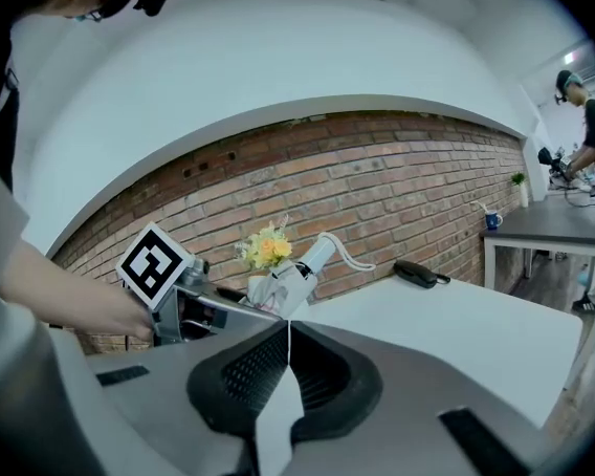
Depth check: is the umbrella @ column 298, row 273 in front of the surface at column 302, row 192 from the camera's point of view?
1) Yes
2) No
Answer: 1
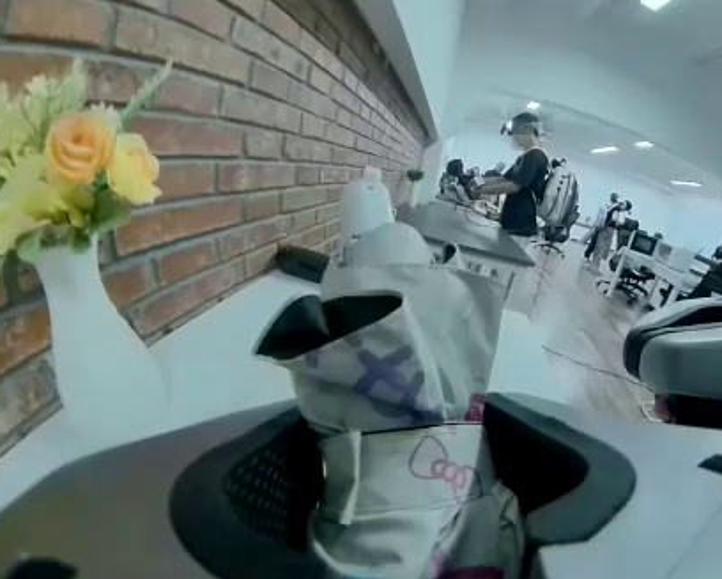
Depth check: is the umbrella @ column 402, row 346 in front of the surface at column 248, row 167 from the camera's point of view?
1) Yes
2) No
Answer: 1
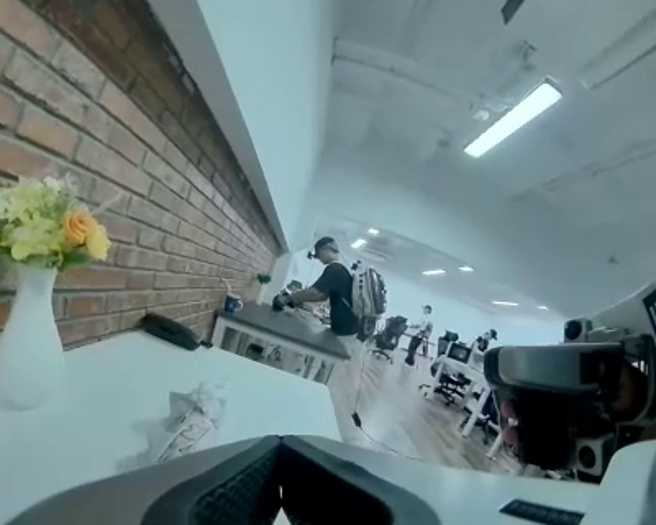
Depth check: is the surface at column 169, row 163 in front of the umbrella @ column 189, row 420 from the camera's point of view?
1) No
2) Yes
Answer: 1
